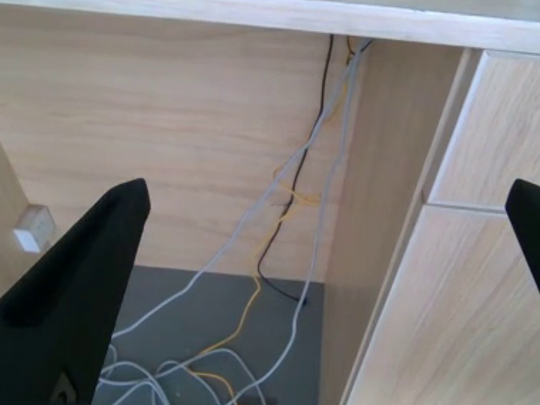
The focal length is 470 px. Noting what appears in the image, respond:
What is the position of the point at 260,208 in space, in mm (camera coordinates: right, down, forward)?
(-21, 17, 1112)

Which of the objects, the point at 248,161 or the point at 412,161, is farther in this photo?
the point at 248,161

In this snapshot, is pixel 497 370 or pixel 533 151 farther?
pixel 497 370

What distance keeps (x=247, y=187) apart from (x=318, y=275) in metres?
0.34

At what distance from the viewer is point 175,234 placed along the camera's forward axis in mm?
1223

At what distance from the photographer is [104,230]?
0.11 meters

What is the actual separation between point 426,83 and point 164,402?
38.51 inches

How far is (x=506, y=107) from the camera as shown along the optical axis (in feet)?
0.89

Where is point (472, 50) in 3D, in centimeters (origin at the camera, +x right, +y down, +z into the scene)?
(11.2, -8.4, 25.8)

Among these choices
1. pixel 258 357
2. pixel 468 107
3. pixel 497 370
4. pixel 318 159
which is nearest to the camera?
pixel 468 107

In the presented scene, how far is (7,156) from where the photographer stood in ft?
3.60

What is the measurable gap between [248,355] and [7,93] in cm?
77.2

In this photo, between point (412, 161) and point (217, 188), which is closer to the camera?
point (412, 161)

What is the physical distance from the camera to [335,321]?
86.2 centimetres

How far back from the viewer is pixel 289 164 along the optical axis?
3.288ft

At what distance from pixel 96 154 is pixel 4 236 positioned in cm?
29.0

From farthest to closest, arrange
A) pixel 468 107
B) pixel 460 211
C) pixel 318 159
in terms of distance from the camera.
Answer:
pixel 318 159, pixel 460 211, pixel 468 107

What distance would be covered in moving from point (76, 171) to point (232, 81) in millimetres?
460

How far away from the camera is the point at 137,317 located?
1.22 m

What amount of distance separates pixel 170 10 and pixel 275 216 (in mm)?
873

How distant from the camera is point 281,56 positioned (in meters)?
0.83

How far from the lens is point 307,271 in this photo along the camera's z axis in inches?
49.22

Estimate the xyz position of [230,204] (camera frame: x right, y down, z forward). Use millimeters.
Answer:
(-90, 7, 1116)
